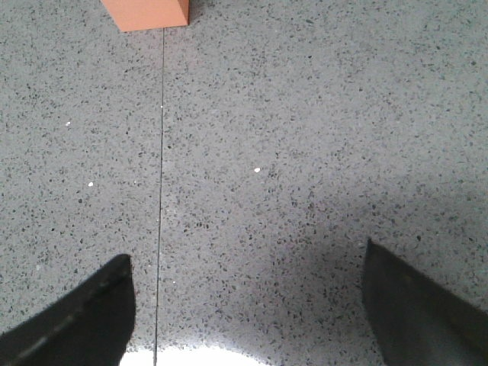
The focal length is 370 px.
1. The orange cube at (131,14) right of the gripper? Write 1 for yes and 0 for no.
0
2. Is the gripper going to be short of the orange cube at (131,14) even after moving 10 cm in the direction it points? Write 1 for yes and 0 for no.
1
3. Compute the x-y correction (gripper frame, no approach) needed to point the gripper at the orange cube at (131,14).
9.6 cm left and 8.4 cm up
